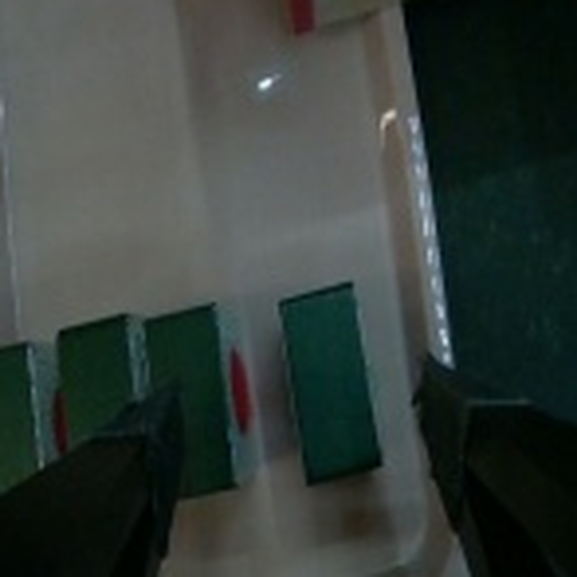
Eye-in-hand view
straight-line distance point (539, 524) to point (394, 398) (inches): 3.6
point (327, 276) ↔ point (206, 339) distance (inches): 1.7
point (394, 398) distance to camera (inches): 7.2
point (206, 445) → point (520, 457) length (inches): 3.5
